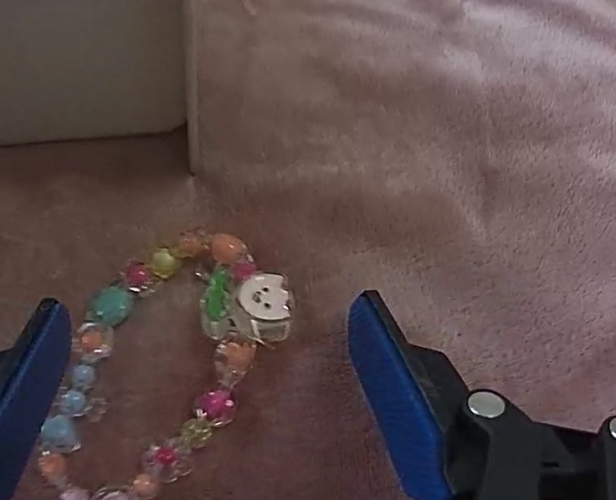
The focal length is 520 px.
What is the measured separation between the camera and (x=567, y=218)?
0.151 meters

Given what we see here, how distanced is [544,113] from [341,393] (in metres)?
0.121

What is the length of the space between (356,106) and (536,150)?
0.067 metres

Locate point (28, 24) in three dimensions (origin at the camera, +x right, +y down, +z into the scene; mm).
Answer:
(-78, -63, 120)

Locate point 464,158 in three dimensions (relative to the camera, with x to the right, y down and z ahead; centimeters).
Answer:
(5.4, -2.9, 16.8)

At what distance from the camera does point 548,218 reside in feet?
0.500

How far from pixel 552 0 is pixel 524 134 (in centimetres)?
8.1

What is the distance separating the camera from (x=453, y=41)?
7.77 inches

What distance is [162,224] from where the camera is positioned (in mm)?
159

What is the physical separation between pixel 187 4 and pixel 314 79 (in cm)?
7.8

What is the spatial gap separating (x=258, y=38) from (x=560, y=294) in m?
0.152

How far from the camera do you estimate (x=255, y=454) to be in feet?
0.401

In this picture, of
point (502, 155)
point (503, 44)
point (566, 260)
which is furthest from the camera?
point (503, 44)

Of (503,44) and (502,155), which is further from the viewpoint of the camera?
(503,44)

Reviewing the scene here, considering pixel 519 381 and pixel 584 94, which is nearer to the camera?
pixel 519 381

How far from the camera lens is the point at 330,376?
13.1 centimetres

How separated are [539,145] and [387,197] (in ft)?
0.197

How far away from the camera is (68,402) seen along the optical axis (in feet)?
0.409

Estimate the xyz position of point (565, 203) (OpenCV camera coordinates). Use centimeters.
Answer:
(8.5, -1.2, 15.3)

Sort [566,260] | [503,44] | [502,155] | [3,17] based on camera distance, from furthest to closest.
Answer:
[503,44], [502,155], [566,260], [3,17]

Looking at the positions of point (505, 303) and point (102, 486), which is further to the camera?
point (505, 303)

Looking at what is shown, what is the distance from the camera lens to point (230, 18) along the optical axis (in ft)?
0.682

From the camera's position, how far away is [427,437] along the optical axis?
0.076 m
